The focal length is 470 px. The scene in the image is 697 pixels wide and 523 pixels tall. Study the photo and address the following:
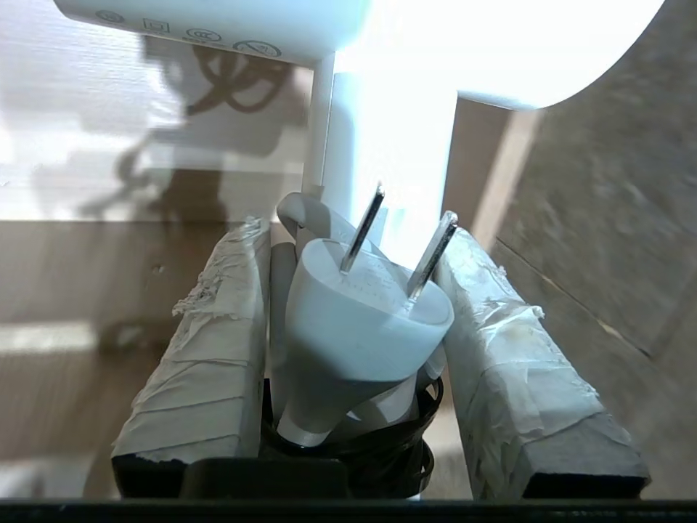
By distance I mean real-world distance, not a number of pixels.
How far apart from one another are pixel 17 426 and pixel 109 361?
0.052m

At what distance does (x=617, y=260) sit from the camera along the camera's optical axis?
333 mm

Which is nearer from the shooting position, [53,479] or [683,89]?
[53,479]

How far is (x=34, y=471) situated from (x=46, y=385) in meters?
0.045

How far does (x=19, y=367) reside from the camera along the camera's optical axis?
0.222 metres

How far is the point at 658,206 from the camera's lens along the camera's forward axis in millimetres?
307

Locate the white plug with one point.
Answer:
[353, 319]

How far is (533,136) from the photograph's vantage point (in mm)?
398

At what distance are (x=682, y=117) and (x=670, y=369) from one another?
154 millimetres

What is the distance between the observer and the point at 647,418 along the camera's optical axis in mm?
313

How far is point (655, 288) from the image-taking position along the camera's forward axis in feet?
1.017

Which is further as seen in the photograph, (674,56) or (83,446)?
(674,56)

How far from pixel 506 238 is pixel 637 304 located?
0.131 m

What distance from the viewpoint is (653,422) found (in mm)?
309

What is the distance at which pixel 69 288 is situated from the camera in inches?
10.77

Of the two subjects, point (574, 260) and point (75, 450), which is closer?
point (75, 450)

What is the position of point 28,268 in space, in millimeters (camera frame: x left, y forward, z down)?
(204, 279, 4)

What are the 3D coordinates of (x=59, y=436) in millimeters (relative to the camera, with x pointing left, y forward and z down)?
(133, 201, 80)
